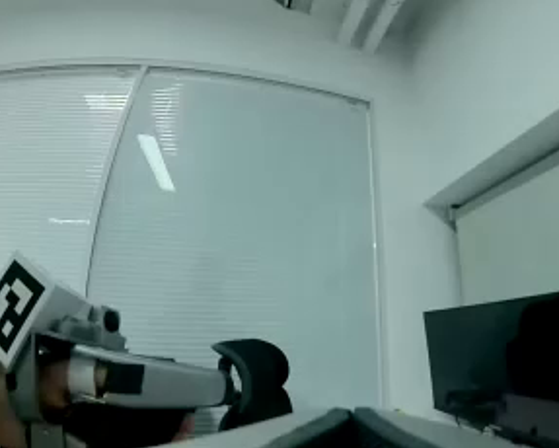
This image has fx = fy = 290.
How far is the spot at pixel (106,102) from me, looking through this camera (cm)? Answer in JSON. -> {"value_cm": 140.7}
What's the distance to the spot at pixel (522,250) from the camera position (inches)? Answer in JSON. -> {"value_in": 34.5}
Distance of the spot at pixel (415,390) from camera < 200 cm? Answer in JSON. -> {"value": true}
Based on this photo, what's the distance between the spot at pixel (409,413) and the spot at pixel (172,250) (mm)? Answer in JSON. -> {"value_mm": 1204}
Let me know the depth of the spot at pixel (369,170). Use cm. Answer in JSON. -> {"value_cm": 146.7}
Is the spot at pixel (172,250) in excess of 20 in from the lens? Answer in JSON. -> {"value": true}
